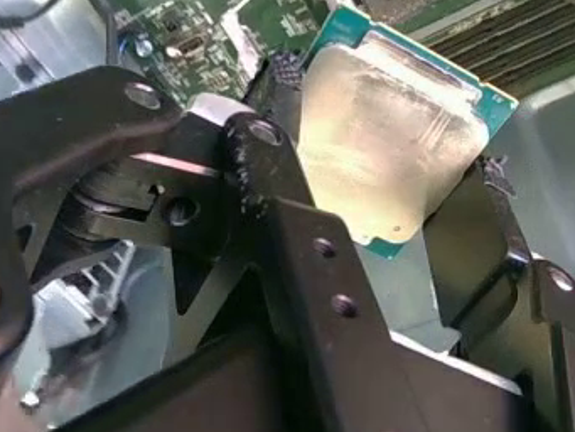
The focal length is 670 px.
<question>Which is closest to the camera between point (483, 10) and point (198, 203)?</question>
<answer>Between point (483, 10) and point (198, 203), the lens is nearest to point (198, 203).</answer>
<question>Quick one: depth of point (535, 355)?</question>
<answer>Relative to the camera, point (535, 355) sits at a depth of 97mm.</answer>
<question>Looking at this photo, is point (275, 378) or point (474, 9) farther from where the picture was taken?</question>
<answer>Of point (275, 378) and point (474, 9), the camera is farther from point (474, 9).</answer>
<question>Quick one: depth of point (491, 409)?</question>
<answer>By my estimate, point (491, 409) is 86mm from the camera.</answer>
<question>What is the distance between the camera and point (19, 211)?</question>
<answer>The distance between the camera and point (19, 211) comes out to 80mm.</answer>
